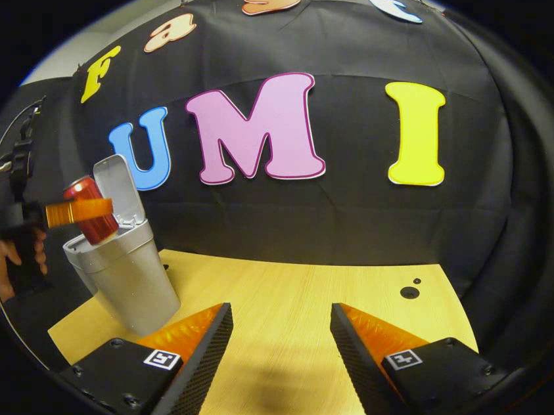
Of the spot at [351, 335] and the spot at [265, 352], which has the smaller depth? In the depth comparison of the spot at [351, 335] and the spot at [265, 352], the closer one is the spot at [351, 335].
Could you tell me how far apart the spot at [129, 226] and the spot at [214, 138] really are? The direct distance between the spot at [129, 226] and the spot at [214, 138] works out to 36.0 cm.
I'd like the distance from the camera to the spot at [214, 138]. The depth of the spot at [214, 138] is 54.4 cm.
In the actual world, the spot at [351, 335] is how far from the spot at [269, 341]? A string stretched from the spot at [351, 335] to the spot at [269, 341] would measure 37.1 cm.
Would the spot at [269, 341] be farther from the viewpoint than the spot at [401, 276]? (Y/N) N
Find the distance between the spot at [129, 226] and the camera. The spot at [129, 226] lies at roughly 46.3 cm from the camera.
